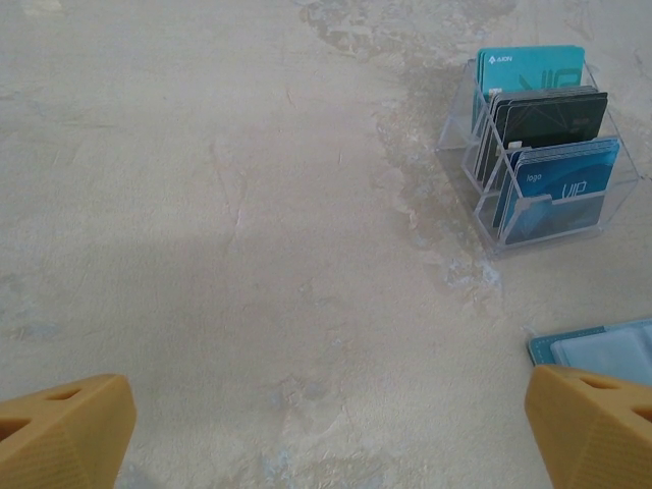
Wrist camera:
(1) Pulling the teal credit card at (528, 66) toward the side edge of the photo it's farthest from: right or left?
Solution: left
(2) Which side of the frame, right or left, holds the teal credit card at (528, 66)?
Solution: right
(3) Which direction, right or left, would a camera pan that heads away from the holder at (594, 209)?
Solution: left
